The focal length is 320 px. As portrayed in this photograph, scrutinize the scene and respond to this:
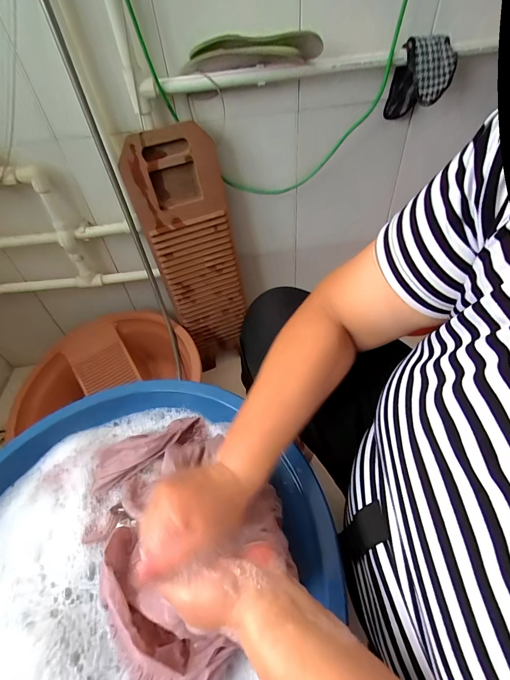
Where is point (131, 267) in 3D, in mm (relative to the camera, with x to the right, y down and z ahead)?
(-345, -201, 895)

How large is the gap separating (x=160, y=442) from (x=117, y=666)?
0.233 m

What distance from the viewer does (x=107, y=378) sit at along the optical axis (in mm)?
918

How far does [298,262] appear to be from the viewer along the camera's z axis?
2.992ft

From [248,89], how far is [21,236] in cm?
61.6

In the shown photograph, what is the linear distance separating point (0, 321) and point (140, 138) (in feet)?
2.793

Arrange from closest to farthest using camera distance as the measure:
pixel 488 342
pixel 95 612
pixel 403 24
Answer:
pixel 488 342 → pixel 95 612 → pixel 403 24

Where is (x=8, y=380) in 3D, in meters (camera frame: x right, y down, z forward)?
(-0.844, 0.140, 1.096)

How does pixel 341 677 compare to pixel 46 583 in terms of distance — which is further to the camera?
pixel 46 583

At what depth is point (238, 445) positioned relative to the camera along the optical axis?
0.296 m

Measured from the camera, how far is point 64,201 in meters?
0.724

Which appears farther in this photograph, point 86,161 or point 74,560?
point 86,161

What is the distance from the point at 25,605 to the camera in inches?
14.57

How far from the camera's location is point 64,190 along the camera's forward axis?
71.4 centimetres

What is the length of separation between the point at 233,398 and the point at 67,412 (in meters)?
0.257

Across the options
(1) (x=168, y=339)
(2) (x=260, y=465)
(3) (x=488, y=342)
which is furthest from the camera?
(1) (x=168, y=339)

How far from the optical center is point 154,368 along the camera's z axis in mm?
1083

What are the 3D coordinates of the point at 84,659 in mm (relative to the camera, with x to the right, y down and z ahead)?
(-182, 341, 343)

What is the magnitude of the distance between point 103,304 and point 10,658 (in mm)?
822

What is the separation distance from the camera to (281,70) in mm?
565

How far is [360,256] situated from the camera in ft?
1.041

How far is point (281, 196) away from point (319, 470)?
594 mm

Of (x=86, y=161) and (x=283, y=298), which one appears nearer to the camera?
(x=283, y=298)
